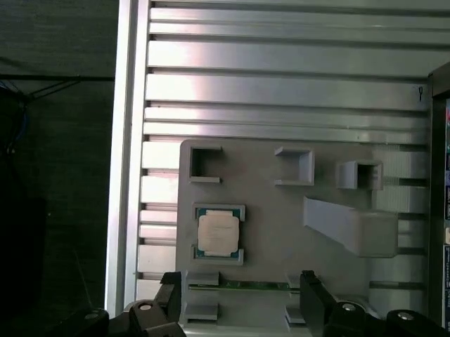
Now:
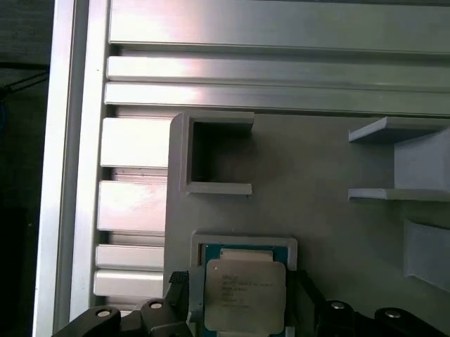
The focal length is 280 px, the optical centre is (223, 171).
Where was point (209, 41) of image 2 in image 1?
[201, 99]
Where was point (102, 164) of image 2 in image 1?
[142, 167]
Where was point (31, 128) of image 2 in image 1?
[50, 129]
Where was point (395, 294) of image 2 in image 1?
[298, 235]
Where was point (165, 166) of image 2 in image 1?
[177, 168]
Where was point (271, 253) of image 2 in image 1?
[232, 212]
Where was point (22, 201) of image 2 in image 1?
[42, 194]
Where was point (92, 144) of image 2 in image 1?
[137, 156]
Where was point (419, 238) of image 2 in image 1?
[308, 205]
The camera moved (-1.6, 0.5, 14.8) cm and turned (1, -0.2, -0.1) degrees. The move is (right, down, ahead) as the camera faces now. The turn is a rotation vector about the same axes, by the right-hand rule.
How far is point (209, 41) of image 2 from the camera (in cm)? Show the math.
Same point in image 1: (201, 99)
Lens distortion: small
Without the rotation = (201, 99) rotated by (-1, 0.2, 0.1) degrees = (202, 104)
Shift in y = 104 - 41 = 63 px
Pixels from centre = 104 - 171 = -67 px
Depth = (focal length × move down - pixels from centre × move ahead) / shift = (280 × 0.5 - (-67) × 14.8) / 63 = (140 - (-991.6)) / 63 = 1131.6 / 63 = 18.0 cm
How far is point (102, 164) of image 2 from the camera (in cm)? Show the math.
Same point in image 1: (142, 167)
Lens distortion: small
Without the rotation = (142, 167) rotated by (-1, 0.2, 0.1) degrees = (143, 172)
Shift in x = 143 - 102 = 41 px
Pixels from centre = 143 - 223 = -80 px
Depth = (focal length × move right - pixels from centre × move ahead) / shift = (280 × (-1.6) - (-80) × 14.8) / 41 = (-448 - (-1184)) / 41 = 736 / 41 = 18.0 cm
